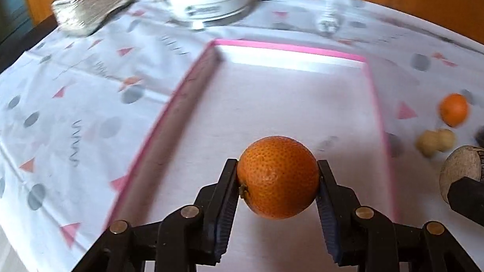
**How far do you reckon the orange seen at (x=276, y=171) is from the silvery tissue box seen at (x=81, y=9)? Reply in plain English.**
Approximately 50.5 centimeters.

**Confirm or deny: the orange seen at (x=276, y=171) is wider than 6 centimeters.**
no

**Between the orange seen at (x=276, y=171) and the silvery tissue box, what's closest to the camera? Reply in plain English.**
I'd say the orange.

